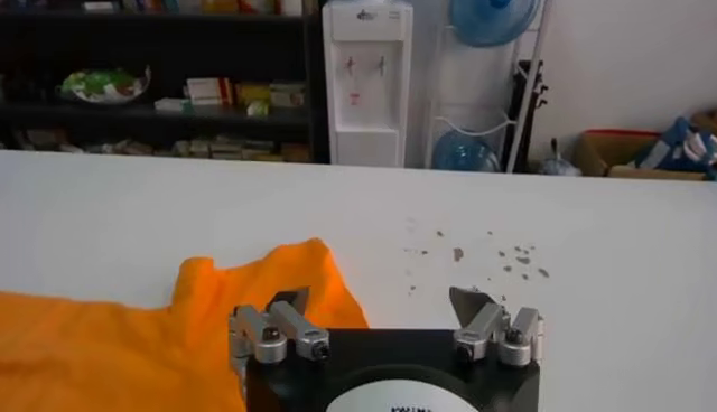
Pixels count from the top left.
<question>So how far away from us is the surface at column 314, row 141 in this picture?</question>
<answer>It's 63.2 in away.</answer>
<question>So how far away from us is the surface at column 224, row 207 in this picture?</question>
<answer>It's 15.2 in away.</answer>
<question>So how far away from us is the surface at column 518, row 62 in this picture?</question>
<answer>It's 58.5 in away.</answer>
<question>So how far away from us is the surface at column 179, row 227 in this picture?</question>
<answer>It's 14.2 in away.</answer>
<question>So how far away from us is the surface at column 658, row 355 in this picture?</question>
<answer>It's 9.6 in away.</answer>
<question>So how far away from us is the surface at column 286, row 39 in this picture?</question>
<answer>It's 61.0 in away.</answer>
